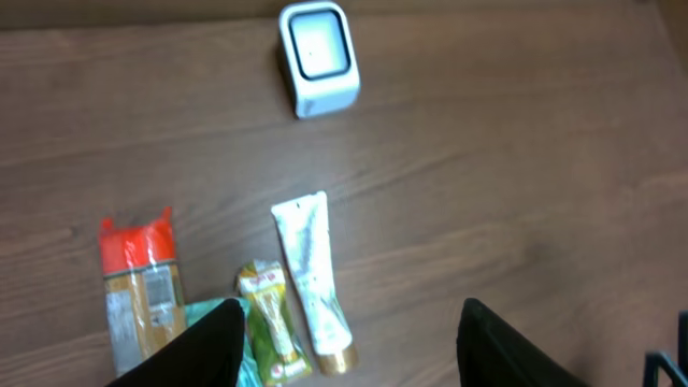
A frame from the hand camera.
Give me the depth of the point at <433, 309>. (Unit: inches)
Maybe 19.3 in.

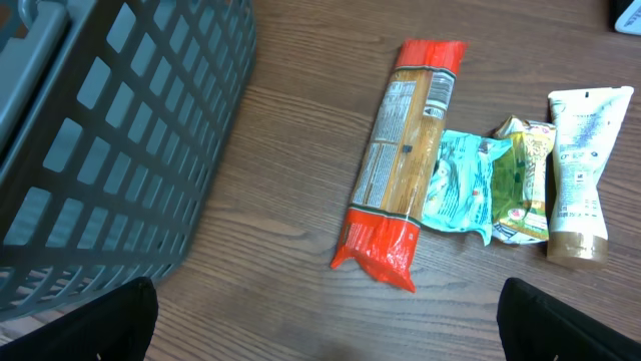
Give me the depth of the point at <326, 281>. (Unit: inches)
Maybe 14.0 in.

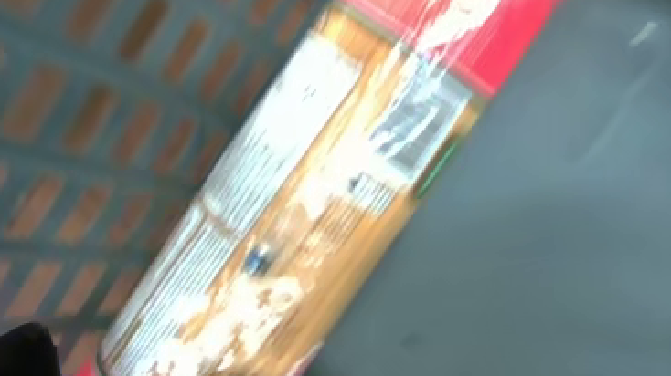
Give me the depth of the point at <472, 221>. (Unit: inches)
Maybe 9.9 in.

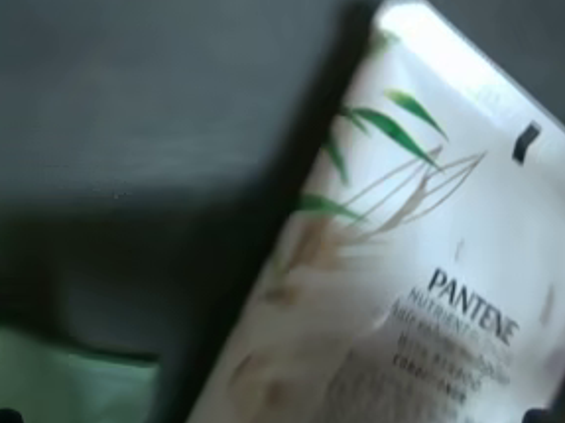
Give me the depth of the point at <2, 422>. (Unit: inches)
Maybe 3.4 in.

